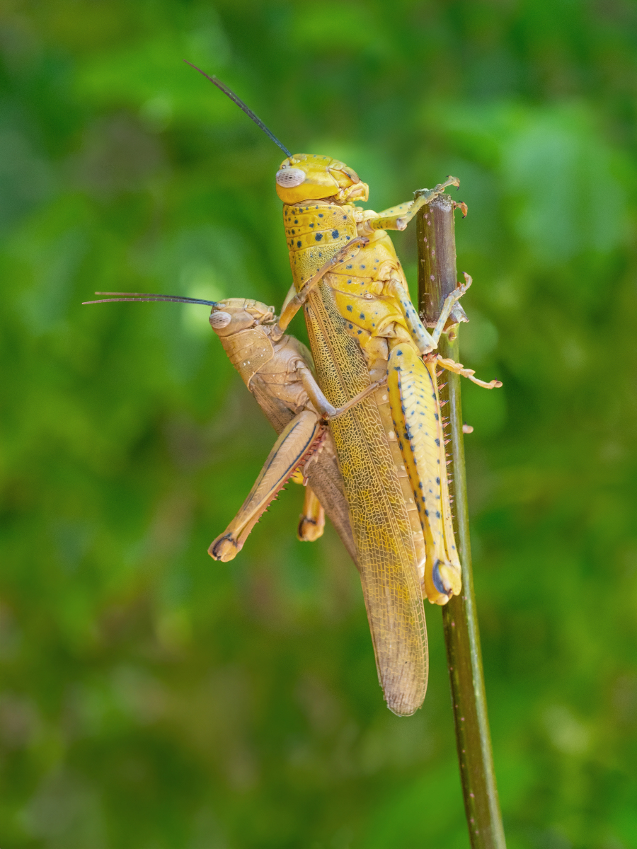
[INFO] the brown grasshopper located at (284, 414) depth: 6.0 inches
